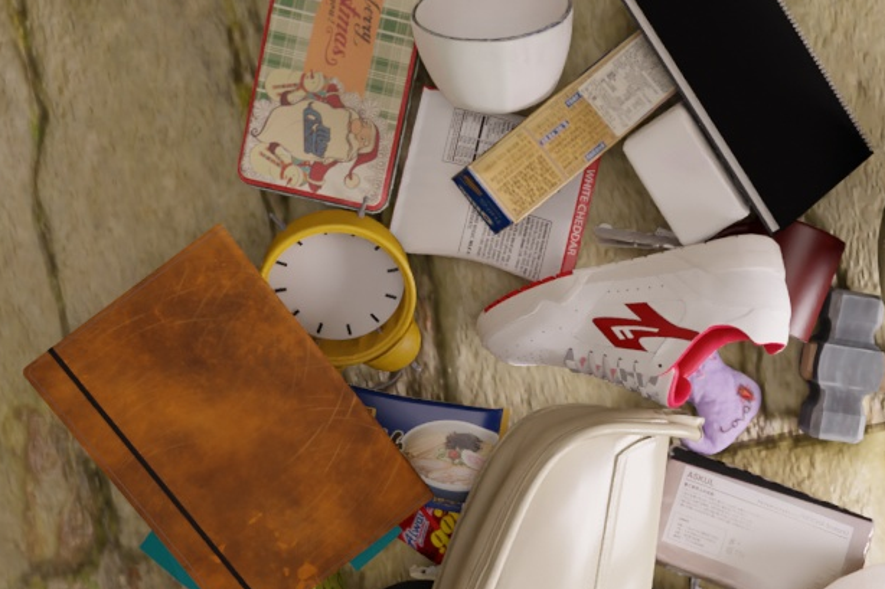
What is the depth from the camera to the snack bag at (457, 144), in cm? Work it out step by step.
Edges: (403, 165), (588, 212)
Actual span across the view ≈ 14.6 cm
Span in the image = sqrt((588 - 403)^2 + (212 - 165)^2) = 191 px
Focal length ≈ 1320 px
Distance = focal length * actual span / span in the image = 1320 * 14.6 / 191 = 100.9 cm
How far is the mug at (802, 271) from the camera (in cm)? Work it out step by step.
Edges: (734, 224), (813, 336)
Actual span across the view ≈ 10.6 cm
Span in the image = sqrt((813 - 734)^2 + (336 - 224)^2) = 137 px
Distance = focal length * actual span / span in the image = 1320 * 10.6 / 137 = 102.1 cm
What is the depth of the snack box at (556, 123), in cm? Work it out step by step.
Edges: (475, 208), (659, 58)
Actual span across the view ≈ 17.6 cm
Span in the image = sqrt((659 - 475)^2 + (208 - 58)^2) = 237 px
Distance = focal length * actual span / span in the image = 1320 * 17.6 / 237 = 98.0 cm
